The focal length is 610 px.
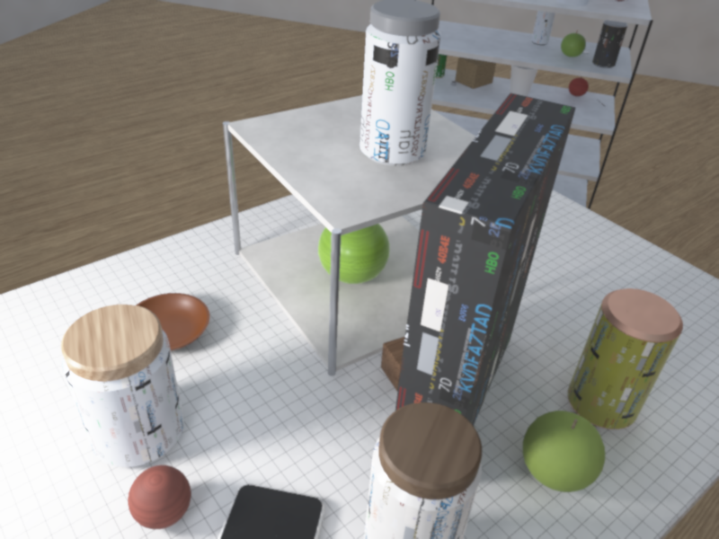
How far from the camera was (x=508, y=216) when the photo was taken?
36.1 cm

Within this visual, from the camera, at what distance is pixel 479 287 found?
0.386 metres

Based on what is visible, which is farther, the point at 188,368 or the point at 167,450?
the point at 188,368

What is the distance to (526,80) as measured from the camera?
194.5 cm

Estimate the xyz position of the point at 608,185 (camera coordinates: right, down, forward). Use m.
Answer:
(1.040, -0.352, 2.570)

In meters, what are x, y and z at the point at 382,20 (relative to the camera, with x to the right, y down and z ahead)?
(0.019, -0.209, 0.514)

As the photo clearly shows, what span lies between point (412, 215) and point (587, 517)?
0.453m

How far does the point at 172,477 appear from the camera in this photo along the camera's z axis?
1.514 ft

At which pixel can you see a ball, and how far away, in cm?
(159, 497), 44.9 cm

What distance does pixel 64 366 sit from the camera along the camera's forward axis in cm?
46.4

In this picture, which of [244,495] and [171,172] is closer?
[244,495]

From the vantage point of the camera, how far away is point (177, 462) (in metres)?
0.521

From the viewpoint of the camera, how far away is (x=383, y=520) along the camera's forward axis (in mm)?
386

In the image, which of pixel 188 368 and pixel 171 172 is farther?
pixel 171 172

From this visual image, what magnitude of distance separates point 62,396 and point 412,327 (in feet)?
1.149

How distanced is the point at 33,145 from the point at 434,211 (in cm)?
267.7

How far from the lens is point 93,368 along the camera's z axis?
44.1cm

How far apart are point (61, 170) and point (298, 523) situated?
7.713ft

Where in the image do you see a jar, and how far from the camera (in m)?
(123, 384), 0.453 m

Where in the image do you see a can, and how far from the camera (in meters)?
[623, 357], 0.514 meters
